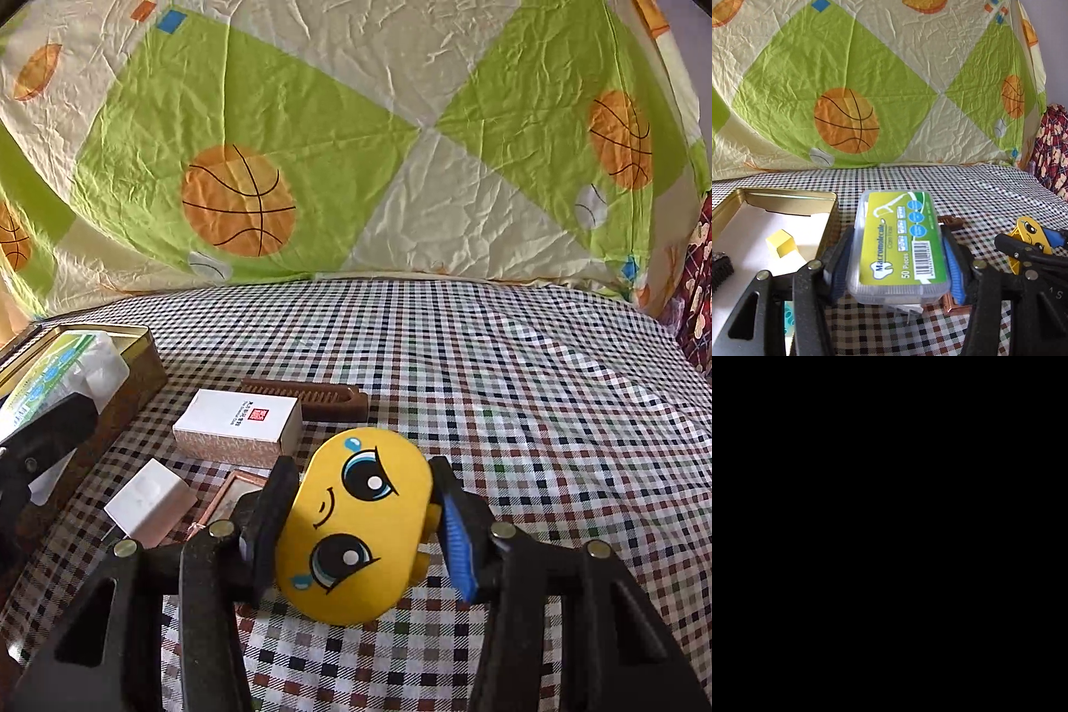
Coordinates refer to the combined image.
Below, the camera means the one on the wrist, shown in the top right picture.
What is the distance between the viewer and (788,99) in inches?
13.43

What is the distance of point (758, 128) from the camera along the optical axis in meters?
0.354

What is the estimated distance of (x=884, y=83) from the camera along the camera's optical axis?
0.387 m

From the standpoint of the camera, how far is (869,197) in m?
0.125

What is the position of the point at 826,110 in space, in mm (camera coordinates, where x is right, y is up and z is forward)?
(-145, 153, 377)

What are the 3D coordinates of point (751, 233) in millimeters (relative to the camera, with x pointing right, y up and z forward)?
(-208, -81, 207)

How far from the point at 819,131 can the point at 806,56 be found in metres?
0.184

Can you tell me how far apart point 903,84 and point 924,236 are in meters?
0.396

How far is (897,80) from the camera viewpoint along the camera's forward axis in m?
0.392

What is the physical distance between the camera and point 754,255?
0.175 m

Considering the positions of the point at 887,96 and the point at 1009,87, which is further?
the point at 1009,87

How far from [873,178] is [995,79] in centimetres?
48.5

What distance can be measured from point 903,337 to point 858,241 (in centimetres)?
11.0

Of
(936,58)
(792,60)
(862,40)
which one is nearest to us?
(792,60)

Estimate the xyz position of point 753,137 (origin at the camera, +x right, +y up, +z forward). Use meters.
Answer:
(-0.345, 0.104, 0.362)

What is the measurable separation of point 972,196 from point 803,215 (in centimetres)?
33.7

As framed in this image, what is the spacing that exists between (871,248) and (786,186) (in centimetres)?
35.8

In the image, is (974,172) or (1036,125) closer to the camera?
(974,172)

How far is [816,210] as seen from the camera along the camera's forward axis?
0.263 meters

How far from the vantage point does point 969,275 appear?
2.71 inches

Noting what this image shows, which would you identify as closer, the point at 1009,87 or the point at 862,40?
the point at 862,40

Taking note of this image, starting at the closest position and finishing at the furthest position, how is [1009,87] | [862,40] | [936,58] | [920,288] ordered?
1. [920,288]
2. [862,40]
3. [936,58]
4. [1009,87]

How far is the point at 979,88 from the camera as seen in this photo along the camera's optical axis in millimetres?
448
